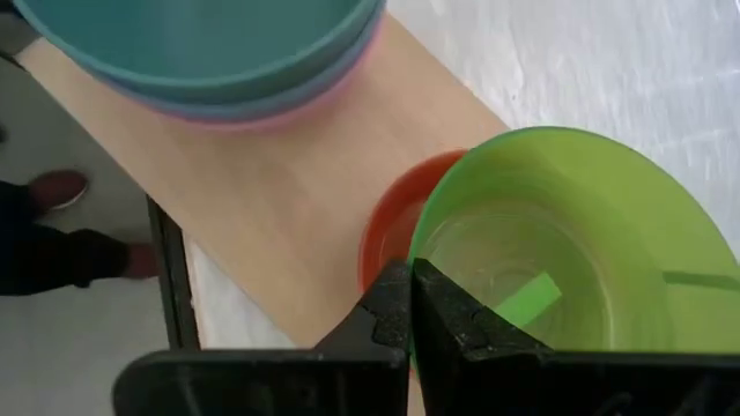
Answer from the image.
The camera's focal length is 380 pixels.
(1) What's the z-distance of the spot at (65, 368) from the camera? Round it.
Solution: about 100 cm
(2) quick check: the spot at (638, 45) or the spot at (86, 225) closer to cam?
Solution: the spot at (638, 45)
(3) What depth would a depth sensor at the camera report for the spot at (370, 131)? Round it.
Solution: about 25 cm
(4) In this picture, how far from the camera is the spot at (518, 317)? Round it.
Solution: about 15 cm
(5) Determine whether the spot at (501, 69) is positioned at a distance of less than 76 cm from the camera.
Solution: yes
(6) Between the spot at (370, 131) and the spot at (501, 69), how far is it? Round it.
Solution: about 14 cm
